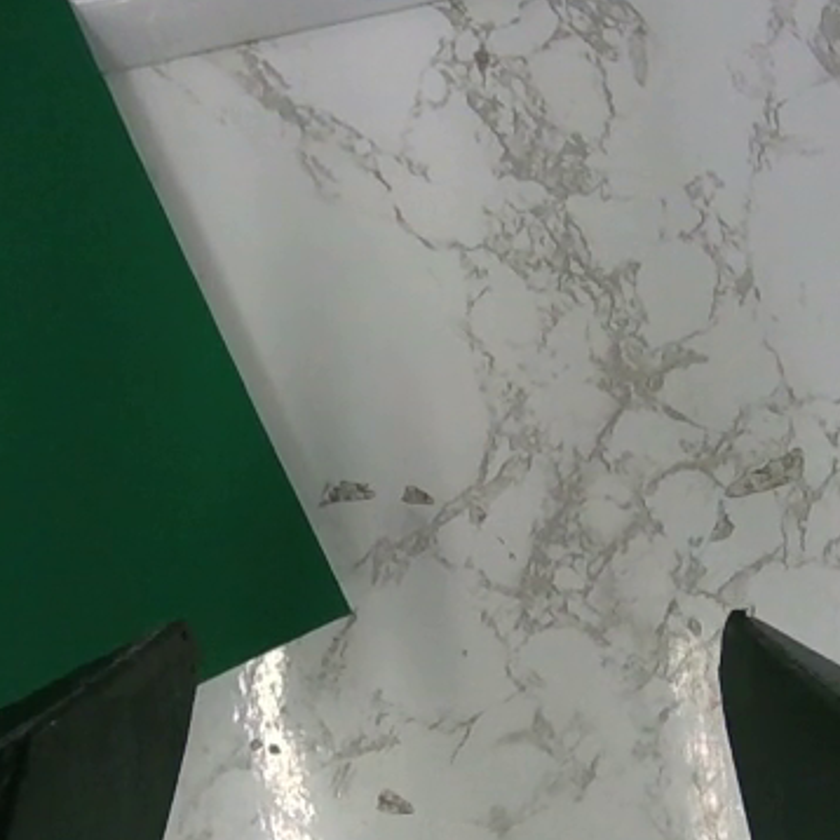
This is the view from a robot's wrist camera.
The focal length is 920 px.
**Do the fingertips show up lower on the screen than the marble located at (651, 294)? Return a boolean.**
True

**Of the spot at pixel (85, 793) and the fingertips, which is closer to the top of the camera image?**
The fingertips

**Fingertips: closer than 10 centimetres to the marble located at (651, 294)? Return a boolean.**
False

